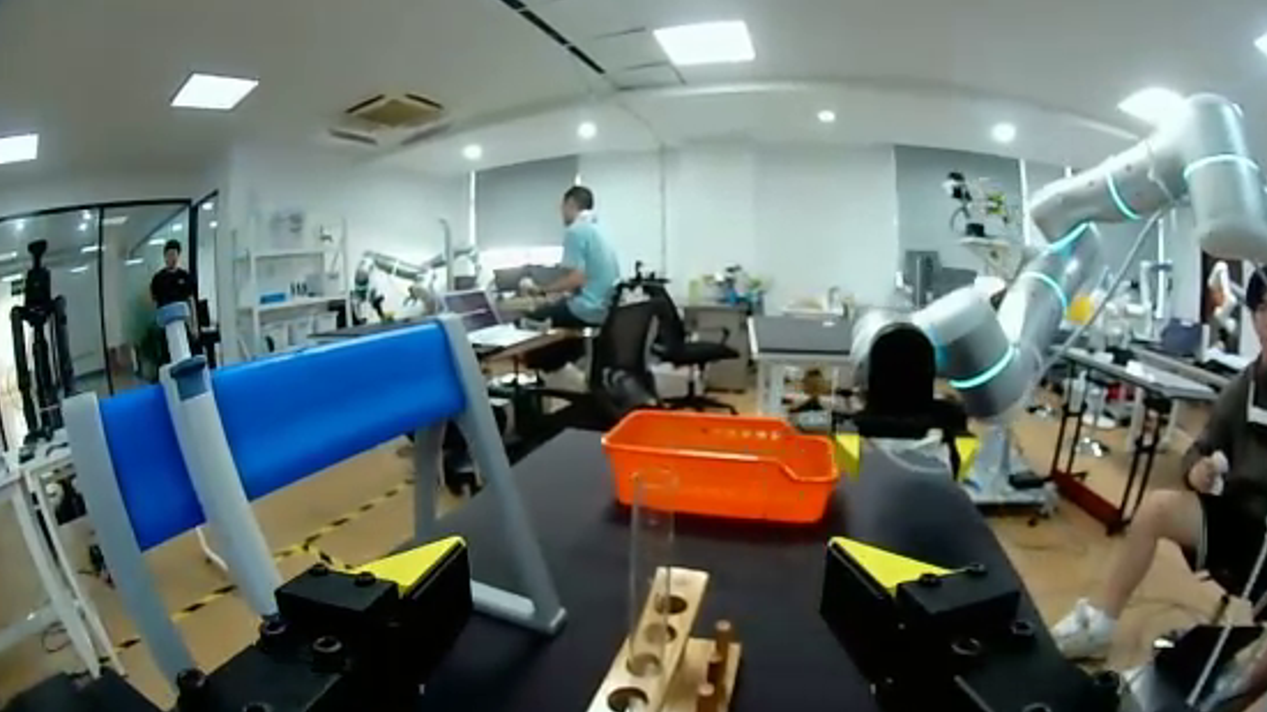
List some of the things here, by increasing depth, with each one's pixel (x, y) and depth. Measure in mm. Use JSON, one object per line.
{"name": "black office chair", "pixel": [901, 402], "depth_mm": 423}
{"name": "orange plastic basket", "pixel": [759, 468], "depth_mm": 550}
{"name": "black office chair", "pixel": [620, 381], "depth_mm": 1929}
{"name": "white table", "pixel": [777, 344], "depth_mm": 1964}
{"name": "laptop", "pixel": [475, 307], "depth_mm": 2349}
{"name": "black office chair", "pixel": [676, 346], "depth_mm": 3118}

